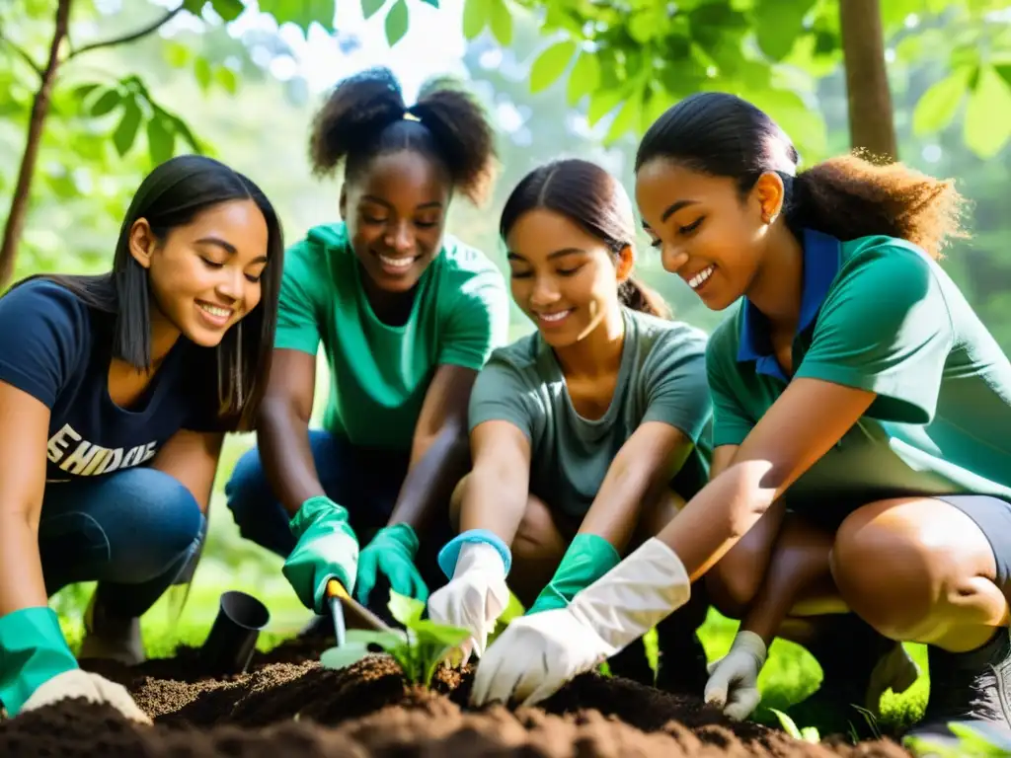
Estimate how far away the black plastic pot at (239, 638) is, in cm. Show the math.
Endpoints: (249, 594), (219, 675)
Real span: about 16.6 cm
Span in the image = sqrt((249 - 219)^2 + (675 - 594)^2) = 86 px
Focal length: about 980 px
Depth = focal length * real span / span in the image = 980 * 16.6 / 86 = 189.2 cm
